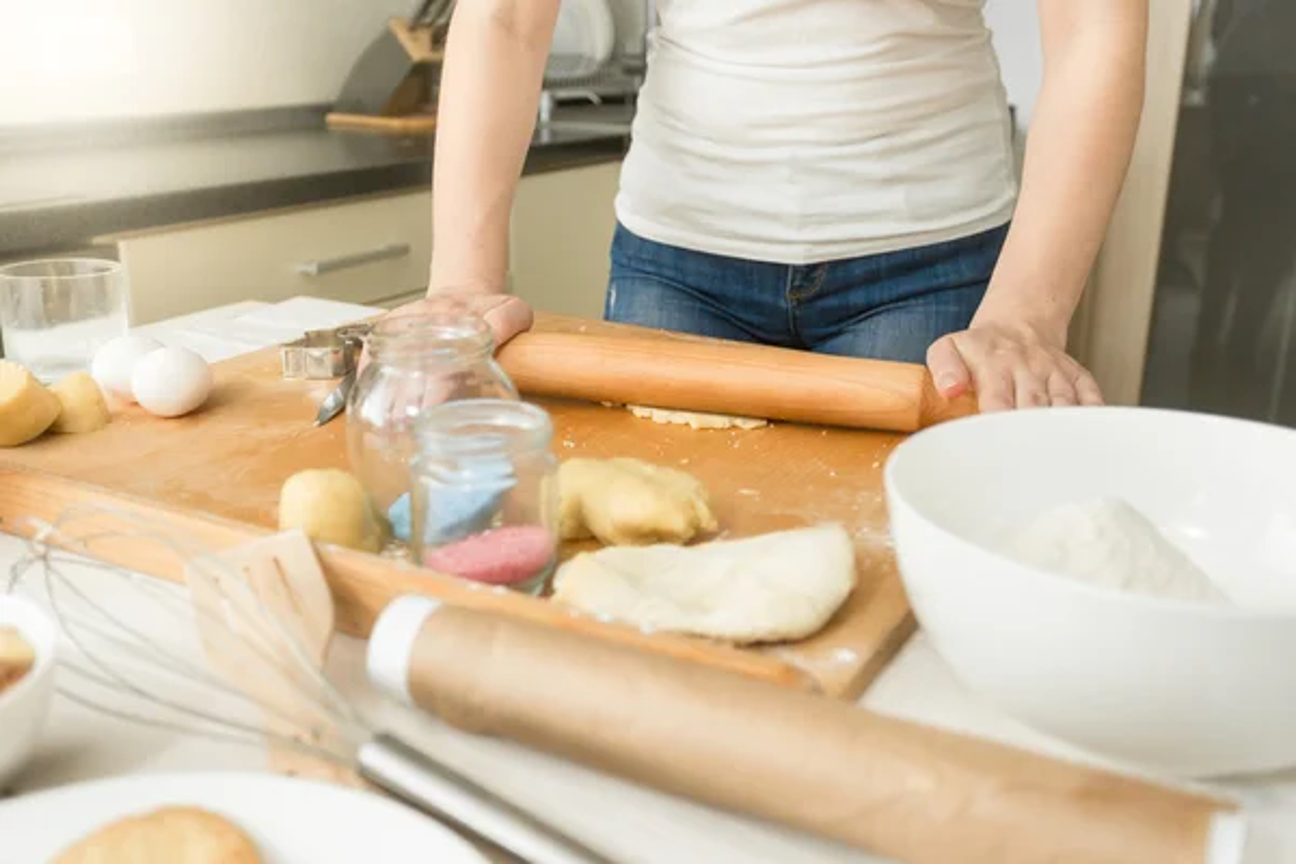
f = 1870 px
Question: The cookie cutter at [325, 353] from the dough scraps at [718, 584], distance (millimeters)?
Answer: 457mm

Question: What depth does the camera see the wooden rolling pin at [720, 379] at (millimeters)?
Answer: 1150mm

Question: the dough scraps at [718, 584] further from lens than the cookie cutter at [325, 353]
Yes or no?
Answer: no

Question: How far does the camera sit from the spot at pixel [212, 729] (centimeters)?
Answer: 81.2cm

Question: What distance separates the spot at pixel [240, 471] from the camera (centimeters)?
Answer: 107.3cm

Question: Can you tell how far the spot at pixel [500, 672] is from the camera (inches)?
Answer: 30.3in

